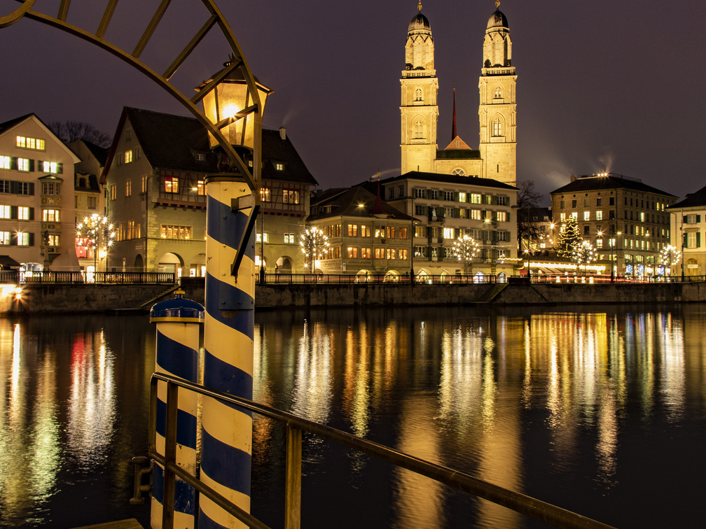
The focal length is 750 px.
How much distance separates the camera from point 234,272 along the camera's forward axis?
5535 mm

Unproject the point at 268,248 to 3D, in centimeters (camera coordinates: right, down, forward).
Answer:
(-753, -149, 6723)

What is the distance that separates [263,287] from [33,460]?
45171 mm

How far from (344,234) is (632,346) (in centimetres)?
4973

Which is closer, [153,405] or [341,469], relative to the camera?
[153,405]

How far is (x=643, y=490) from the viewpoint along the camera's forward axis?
978 cm

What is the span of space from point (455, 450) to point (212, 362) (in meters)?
6.97

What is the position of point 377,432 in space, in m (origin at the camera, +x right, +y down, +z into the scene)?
(0.42, 2.87, 12.87)

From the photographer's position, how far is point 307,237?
229 feet

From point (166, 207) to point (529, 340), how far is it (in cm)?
3831

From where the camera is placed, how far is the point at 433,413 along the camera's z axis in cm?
1467

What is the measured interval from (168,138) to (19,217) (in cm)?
1369

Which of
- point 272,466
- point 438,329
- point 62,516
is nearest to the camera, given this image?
point 62,516

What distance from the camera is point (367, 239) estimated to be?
259ft

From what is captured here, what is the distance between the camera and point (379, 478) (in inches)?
404

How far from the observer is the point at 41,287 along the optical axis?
152 feet

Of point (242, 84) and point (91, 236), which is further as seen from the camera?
point (91, 236)

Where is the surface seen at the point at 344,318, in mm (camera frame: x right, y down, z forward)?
(-501, 3460, 48049)

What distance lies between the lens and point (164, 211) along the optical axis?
61.9m

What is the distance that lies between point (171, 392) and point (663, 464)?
8332 mm

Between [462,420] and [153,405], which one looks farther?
[462,420]

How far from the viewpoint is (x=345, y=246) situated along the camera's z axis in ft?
253

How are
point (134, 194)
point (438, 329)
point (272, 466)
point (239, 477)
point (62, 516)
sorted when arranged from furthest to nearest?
point (134, 194) > point (438, 329) > point (272, 466) > point (62, 516) > point (239, 477)
